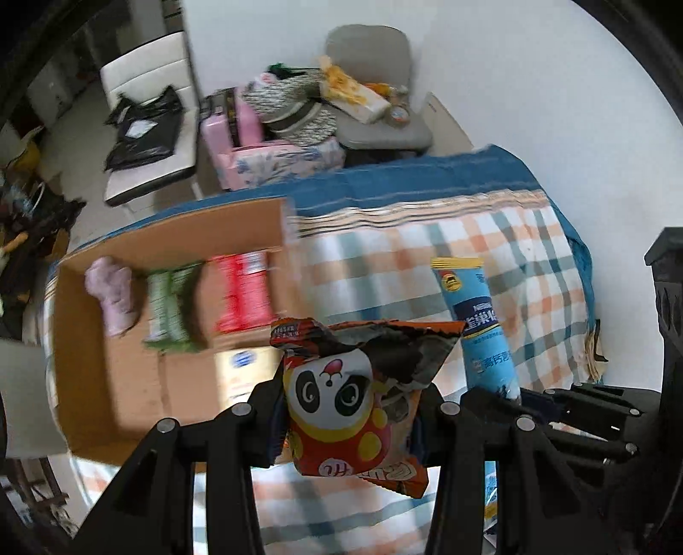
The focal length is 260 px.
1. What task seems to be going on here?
Picking up and moving packaged items
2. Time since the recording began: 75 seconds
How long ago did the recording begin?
The recording began 75 seconds ago.
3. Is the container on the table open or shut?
Open at the top
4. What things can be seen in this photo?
There are black grippers, a snack bag with a panda on it, a blue packet, a cardboard box with small items in it, a checked cloth and two chairs.
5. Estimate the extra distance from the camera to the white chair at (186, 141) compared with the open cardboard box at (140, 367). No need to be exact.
48 centimeters.
